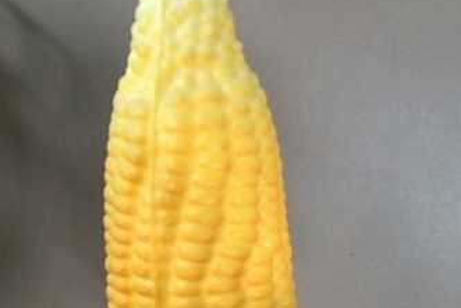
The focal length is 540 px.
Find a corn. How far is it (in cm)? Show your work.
Pixel: (202, 298)
Edges: (106, 241), (287, 232)
Span in pixels = √((287 − 106)² + (241 − 232)²) = 181 px
True span ≈ 4.1 cm
Depth = focal length × true span ÷ span in pixels = 540 × 4.1 ÷ 181 = 12.2 cm
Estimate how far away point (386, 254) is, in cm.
33.6
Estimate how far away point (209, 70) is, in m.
0.112
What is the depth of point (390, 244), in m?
0.335
